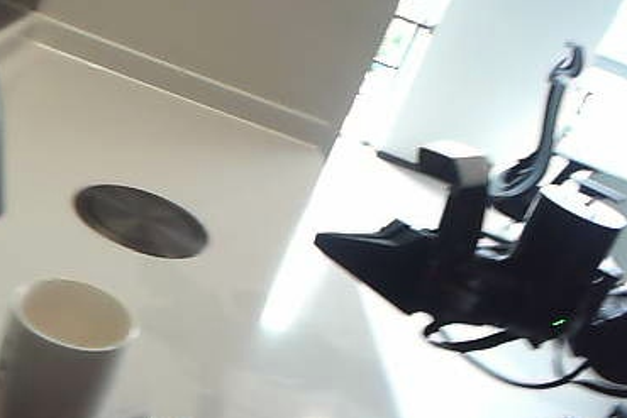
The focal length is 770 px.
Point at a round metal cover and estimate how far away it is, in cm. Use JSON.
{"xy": [141, 220], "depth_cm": 89.1}
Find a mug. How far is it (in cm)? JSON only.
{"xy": [63, 356], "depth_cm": 49.6}
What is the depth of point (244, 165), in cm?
119.7
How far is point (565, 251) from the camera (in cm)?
55.6
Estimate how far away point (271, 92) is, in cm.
139.9
